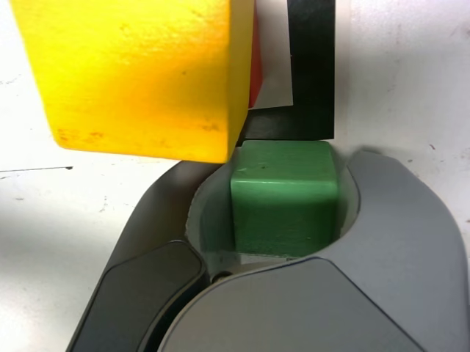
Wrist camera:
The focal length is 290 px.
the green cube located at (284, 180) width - 3.9 cm
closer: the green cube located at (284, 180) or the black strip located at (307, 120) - The green cube
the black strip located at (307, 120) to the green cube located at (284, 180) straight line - 4.3 cm
